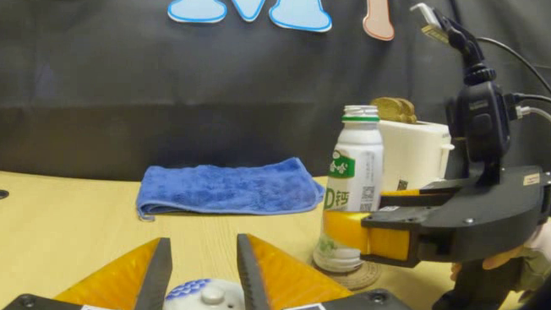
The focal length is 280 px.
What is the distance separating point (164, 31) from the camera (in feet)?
1.584

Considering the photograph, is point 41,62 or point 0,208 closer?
point 0,208

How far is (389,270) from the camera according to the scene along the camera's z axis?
1.006ft

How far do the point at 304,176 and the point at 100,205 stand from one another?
416mm

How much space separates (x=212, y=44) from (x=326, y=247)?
0.489 m

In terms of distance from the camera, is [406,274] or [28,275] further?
[406,274]

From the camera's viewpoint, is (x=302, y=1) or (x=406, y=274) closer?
(x=406, y=274)

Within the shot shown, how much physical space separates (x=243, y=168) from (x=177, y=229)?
26.0cm

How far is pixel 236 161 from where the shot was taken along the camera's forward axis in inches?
24.51

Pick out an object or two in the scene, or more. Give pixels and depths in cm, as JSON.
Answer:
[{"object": "folded blue towel", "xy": [231, 189], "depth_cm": 51.2}, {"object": "coaster", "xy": [362, 277], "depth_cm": 29.1}]

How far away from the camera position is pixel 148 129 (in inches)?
20.78

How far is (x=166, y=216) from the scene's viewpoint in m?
0.430

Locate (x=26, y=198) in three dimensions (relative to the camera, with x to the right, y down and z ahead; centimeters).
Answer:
(-45.7, 11.9, 35.4)

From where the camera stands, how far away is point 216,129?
0.583m

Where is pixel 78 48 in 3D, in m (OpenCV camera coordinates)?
(-0.398, -0.247, 0.415)

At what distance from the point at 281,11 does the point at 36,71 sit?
578 millimetres

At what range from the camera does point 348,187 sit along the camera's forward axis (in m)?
0.244

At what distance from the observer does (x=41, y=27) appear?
14.02 inches
